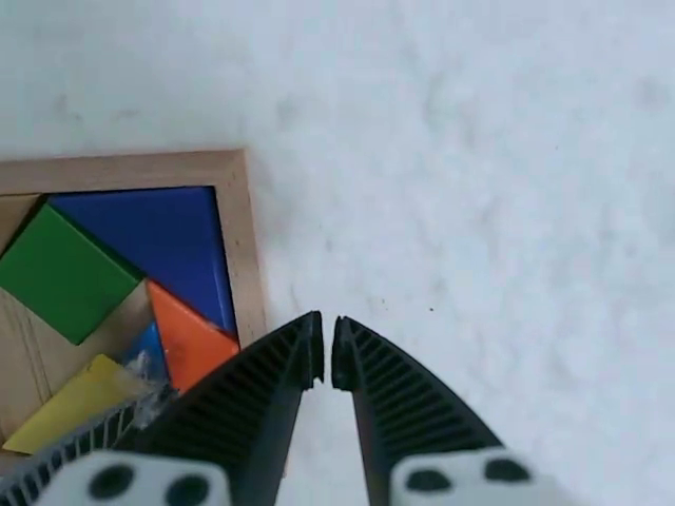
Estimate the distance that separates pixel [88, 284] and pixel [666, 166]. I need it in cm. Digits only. 17.3
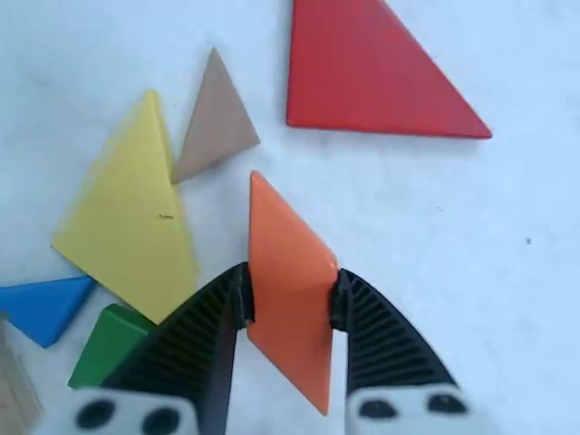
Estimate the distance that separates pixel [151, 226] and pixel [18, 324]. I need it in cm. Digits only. 6.3
